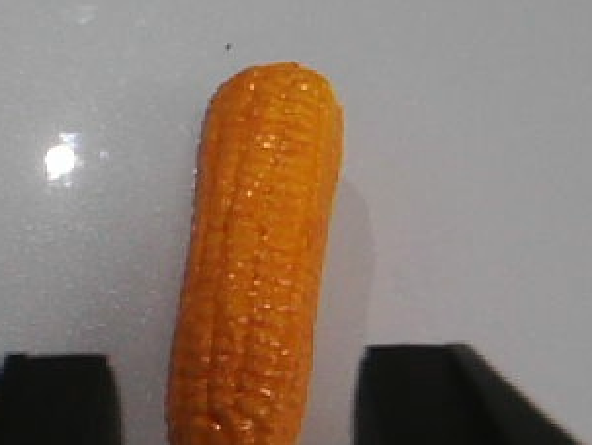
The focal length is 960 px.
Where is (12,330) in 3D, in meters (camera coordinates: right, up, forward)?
(-0.088, -0.034, 0.297)

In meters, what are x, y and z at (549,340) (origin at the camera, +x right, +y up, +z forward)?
(0.076, -0.035, 0.303)

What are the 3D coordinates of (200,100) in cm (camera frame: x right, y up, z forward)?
(-3.4, 4.3, 33.9)

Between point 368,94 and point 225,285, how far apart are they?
11.3 centimetres

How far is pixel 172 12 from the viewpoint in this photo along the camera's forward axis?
357 mm

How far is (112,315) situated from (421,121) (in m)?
0.125

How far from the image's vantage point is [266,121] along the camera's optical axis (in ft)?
0.924

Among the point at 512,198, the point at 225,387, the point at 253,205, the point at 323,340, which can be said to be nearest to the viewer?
the point at 225,387

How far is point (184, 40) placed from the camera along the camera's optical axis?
1.152 feet

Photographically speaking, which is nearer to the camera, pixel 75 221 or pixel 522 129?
pixel 75 221

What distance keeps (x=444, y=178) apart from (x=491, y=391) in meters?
0.222

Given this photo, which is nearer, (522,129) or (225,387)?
(225,387)

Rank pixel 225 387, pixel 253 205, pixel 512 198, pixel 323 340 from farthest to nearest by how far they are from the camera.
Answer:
pixel 512 198, pixel 323 340, pixel 253 205, pixel 225 387

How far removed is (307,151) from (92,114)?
0.312 ft

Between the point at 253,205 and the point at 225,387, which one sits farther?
the point at 253,205

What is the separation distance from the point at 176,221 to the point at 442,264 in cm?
8.7

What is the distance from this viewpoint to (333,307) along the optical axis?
0.305 meters

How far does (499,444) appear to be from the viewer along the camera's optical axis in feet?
0.333

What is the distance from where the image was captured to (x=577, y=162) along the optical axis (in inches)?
13.07

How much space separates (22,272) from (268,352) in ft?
0.328

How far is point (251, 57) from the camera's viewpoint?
13.71 inches

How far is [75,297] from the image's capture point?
11.93 inches

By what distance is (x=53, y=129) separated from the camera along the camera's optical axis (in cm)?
33.2
